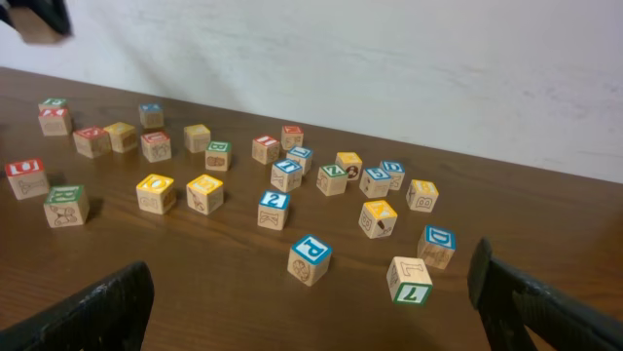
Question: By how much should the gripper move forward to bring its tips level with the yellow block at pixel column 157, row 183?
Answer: Around 24.0 centimetres to go.

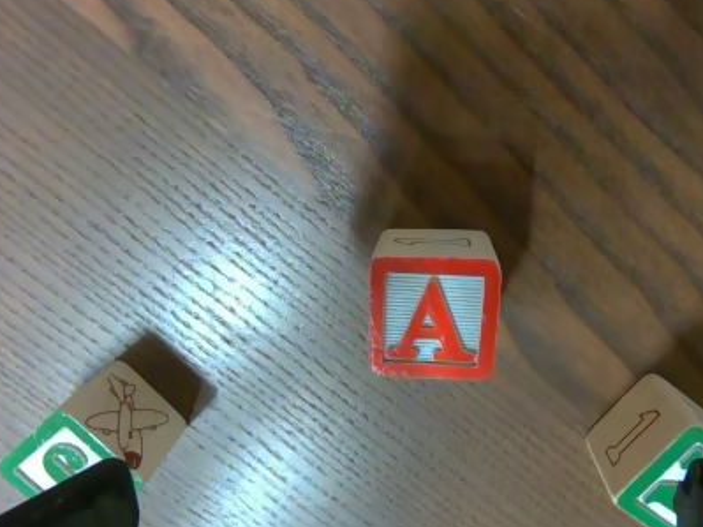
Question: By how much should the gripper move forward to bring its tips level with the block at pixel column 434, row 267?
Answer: Around 4.8 centimetres to go.

